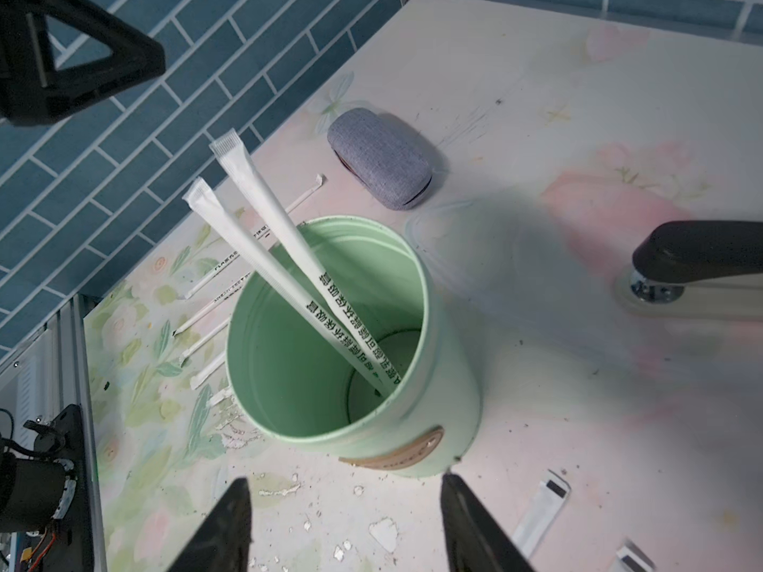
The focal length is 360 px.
* **range to the mint-green storage cup from gripper tips:** 0.086 m
* **the grey pouch offset from gripper (L/R):** 0.045 m to the right
* **TCP to the grey pouch along tool axis:** 0.325 m
